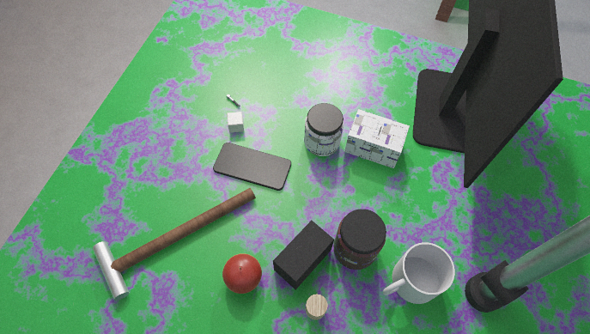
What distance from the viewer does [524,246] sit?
0.859 metres

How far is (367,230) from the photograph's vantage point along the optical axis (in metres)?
0.753

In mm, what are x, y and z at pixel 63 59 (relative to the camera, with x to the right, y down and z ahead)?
(-1162, -541, 2233)

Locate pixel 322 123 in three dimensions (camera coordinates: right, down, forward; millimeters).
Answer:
(56, -88, 872)

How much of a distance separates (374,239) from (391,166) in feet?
0.771

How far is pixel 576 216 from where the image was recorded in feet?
2.918

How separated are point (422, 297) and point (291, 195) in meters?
0.323

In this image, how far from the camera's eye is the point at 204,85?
1.032 metres

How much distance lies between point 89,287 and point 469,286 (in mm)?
701

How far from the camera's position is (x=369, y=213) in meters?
0.768

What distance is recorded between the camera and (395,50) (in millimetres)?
1093

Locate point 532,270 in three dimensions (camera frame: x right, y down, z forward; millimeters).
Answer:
(359, 156, 642)

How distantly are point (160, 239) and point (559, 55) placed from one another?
28.14 inches

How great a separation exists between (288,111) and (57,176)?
50.4cm

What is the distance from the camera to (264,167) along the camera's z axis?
925mm

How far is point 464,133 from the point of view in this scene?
3.178 feet

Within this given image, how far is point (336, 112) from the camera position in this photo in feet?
2.904

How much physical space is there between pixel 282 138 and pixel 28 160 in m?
1.523
